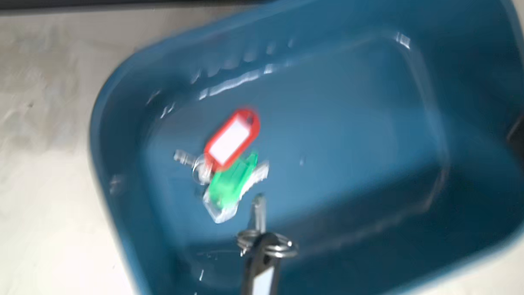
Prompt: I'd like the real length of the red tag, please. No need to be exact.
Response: 5 centimeters

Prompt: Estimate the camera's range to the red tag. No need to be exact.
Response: 20 centimeters

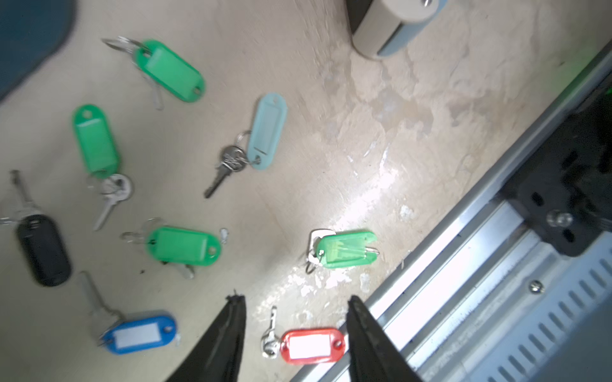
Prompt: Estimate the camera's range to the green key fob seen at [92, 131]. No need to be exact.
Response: 14 centimeters

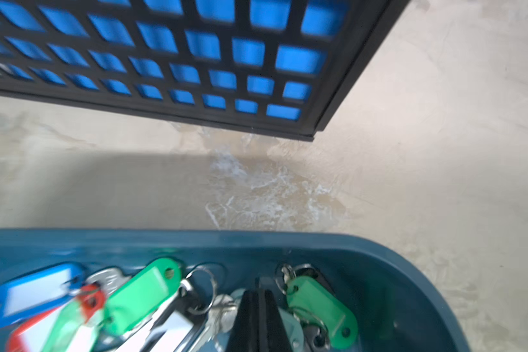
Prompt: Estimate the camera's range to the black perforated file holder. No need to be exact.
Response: 11 centimeters

